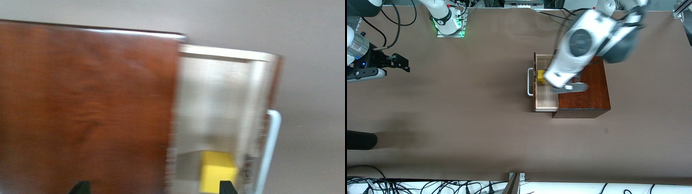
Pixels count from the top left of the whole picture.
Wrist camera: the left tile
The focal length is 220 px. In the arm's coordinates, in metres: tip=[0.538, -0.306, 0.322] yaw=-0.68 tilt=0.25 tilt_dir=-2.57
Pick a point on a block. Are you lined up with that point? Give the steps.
Block: at (218, 174)
Spot straight below the gripper: (167, 126)
Error right in the image ≈ 0.074 m
Error up in the image ≈ -0.102 m
Image right, in the arm's axes = (cos(yaw), sin(yaw)) = (cos(-0.68), sin(-0.68)) = (0.778, -0.629)
Image up, in the arm's axes = (-sin(yaw), cos(yaw)) = (0.629, 0.778)
Move = error right × image right + error up × image up = 0.074 × (0.778, -0.629) + (-0.102) × (0.629, 0.778) = (-0.007, -0.126) m
Target = tip + move = (0.538, -0.306) + (-0.007, -0.126) = (0.531, -0.432) m
Distance to move = √((-0.007)² + (-0.126)²) = 0.126 m
Lined up (within 0.02 m)? 0.126 ≥ 0.02, so no
